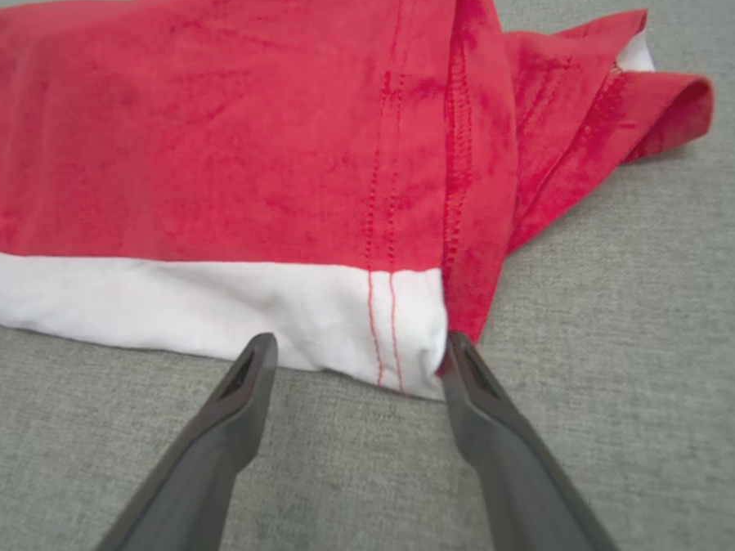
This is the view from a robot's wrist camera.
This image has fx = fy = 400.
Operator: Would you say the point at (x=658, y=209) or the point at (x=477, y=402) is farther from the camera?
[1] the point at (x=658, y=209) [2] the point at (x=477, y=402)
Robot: [1] the point at (x=658, y=209)
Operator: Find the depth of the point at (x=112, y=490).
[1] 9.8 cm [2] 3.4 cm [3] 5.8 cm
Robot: [1] 9.8 cm
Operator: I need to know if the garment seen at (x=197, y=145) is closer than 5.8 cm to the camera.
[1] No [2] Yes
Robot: [1] No
